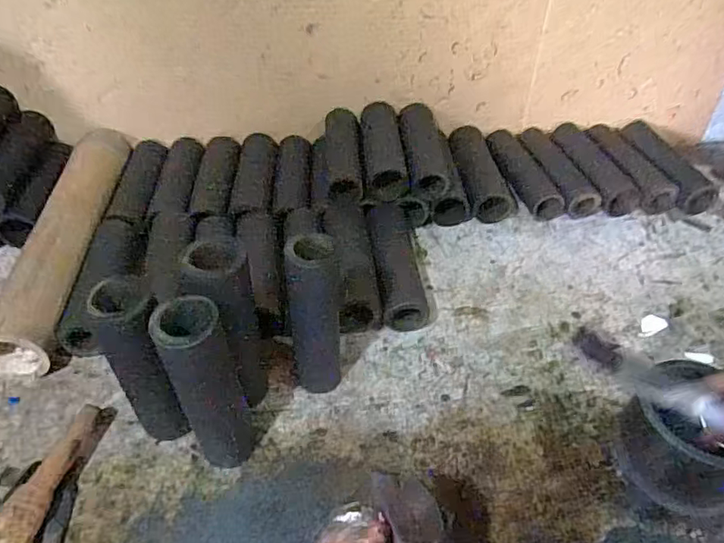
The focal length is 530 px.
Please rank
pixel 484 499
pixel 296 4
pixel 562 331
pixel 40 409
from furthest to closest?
1. pixel 296 4
2. pixel 562 331
3. pixel 40 409
4. pixel 484 499

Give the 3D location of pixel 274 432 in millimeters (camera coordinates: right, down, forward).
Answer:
(-85, 158, 526)

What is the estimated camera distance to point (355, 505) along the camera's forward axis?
14.45 inches

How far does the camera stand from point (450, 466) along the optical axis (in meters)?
0.501

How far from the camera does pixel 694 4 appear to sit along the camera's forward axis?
72.0 cm

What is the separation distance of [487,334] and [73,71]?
2.149 feet

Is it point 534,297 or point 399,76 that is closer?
point 534,297

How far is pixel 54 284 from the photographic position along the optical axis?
594 mm

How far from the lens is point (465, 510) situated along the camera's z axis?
47.1 centimetres

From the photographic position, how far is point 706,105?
84.0cm

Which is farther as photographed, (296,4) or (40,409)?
(296,4)

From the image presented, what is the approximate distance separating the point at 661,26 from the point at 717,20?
86mm

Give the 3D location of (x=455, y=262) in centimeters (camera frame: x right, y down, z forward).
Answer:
(12.4, -1.2, 70.2)

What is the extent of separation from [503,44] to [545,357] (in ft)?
1.483

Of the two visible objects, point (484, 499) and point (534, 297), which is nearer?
point (484, 499)

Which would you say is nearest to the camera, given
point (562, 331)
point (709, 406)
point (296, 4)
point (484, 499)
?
point (709, 406)

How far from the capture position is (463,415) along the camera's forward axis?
0.544 m

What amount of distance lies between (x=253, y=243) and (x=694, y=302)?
0.552 meters

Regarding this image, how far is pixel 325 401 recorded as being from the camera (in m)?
0.551

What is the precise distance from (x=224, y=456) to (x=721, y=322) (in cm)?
58.1

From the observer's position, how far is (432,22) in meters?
0.732

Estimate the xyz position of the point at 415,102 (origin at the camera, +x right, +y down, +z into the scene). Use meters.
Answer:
(0.080, -0.255, 0.801)

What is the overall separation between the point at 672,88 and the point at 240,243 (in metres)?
0.689
